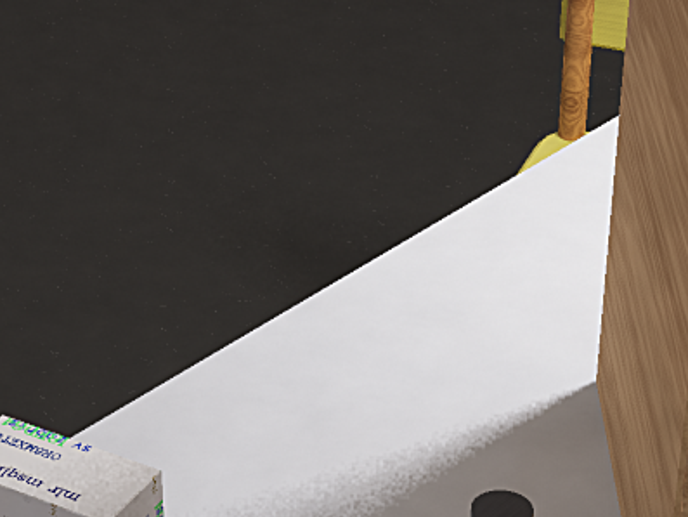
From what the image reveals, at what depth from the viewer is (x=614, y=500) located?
143.0 cm

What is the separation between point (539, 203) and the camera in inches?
69.65

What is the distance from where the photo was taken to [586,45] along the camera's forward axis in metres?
2.218

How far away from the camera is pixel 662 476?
4.086ft

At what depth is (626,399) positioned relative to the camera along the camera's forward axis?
4.578ft

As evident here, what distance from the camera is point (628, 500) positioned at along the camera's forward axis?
1384 millimetres

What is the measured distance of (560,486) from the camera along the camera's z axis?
56.77 inches
